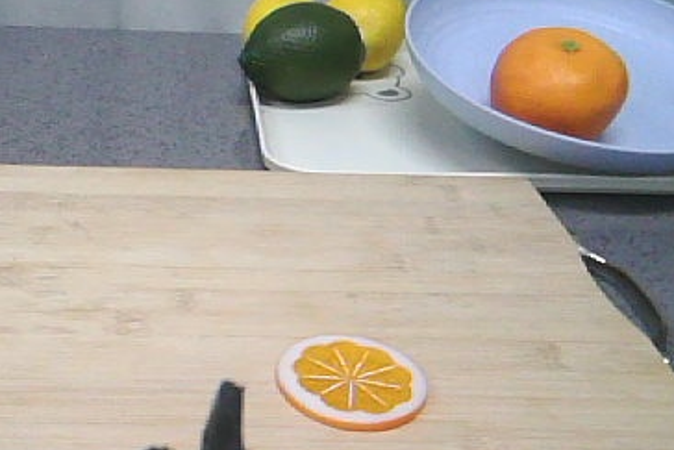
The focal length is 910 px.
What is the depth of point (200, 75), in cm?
70.7
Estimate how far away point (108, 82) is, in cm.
68.3
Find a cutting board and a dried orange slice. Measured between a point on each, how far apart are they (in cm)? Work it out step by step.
Cutting board: pixel (71, 312), depth ≈ 39.2 cm
Dried orange slice: pixel (347, 382), depth ≈ 35.0 cm
Offset in the image plane ≈ 11.6 cm
Depth offset = 39.2 - 35.0 = 4.2 cm
Total distance = √(offset in the image plane² + depth offset²) = √(11.6² + 4.2²) = 12.3 cm
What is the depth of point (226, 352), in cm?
37.2
